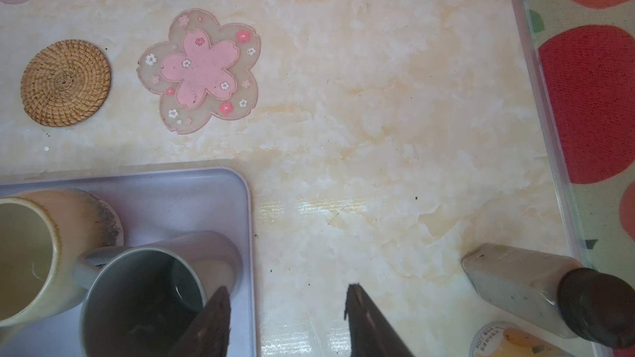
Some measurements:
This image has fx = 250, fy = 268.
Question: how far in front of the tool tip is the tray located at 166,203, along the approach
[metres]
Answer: 0.165 m

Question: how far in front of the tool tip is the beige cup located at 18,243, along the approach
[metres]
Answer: 0.104 m

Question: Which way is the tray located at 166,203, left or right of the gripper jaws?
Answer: left

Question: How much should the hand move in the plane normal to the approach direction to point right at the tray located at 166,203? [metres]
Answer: 0.134 m left, then 0.077 m down

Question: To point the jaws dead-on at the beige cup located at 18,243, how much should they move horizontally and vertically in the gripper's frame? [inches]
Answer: 9.4 in left, then 2.8 in down

